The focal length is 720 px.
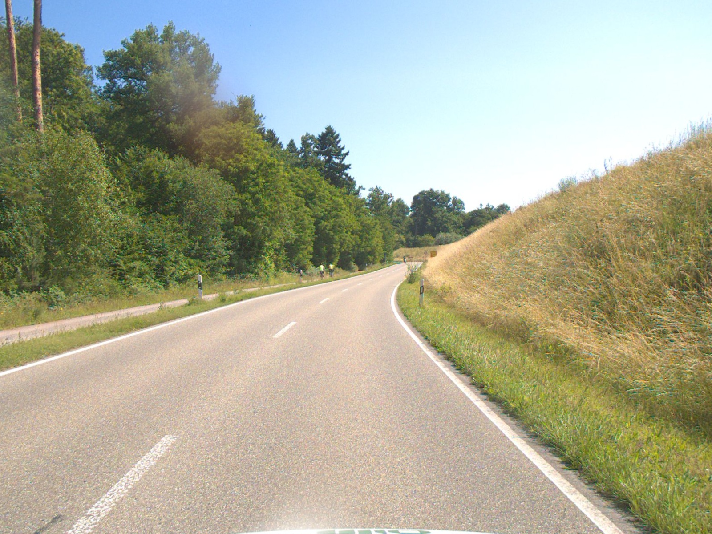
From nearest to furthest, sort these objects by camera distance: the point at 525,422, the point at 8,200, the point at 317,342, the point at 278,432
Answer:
the point at 278,432, the point at 525,422, the point at 317,342, the point at 8,200

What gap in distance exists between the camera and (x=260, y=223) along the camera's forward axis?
183 ft

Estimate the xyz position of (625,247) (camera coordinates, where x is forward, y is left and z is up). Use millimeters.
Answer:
(16033, -5953, 404)

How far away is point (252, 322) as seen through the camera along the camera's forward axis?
18059 millimetres

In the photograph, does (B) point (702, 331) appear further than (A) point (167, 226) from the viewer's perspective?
No

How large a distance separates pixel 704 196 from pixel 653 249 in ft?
4.72

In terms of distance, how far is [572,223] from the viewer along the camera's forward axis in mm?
24478

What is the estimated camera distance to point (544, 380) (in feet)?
30.0

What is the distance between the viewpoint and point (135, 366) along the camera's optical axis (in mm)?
10418

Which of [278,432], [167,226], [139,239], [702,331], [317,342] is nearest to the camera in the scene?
[278,432]

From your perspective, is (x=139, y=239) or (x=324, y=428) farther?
(x=139, y=239)

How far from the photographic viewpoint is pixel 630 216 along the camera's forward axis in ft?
58.6

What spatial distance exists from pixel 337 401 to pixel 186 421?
6.34 ft

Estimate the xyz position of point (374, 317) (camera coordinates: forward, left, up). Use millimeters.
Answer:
(20979, -523, -1393)

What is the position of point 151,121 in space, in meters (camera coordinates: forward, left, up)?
(75.22, 21.66, 14.67)

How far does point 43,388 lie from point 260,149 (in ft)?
174

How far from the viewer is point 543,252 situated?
20.6 m

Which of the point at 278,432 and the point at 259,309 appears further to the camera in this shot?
the point at 259,309

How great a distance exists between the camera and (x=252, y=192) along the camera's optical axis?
55880mm

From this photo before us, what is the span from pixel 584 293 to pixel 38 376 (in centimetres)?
1104

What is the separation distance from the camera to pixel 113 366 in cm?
1033

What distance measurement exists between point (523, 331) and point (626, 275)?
2.56 m

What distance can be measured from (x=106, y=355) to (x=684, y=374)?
828 centimetres
